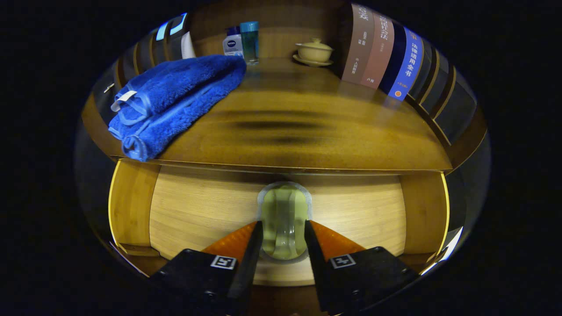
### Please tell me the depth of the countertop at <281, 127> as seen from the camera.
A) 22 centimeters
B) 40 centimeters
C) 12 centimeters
C) 12 centimeters

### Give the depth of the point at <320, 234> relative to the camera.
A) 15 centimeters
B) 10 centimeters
B) 10 centimeters

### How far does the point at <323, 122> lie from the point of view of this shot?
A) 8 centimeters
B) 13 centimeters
B) 13 centimeters

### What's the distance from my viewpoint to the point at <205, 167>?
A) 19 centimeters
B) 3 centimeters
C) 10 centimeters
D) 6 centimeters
C) 10 centimeters

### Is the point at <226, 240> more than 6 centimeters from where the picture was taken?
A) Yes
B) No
A) Yes

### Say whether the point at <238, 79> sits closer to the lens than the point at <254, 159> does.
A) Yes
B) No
B) No

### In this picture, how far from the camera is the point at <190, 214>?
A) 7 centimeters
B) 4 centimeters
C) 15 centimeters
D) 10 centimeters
C) 15 centimeters

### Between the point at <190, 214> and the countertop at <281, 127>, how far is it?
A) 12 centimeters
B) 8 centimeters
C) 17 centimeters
C) 17 centimeters

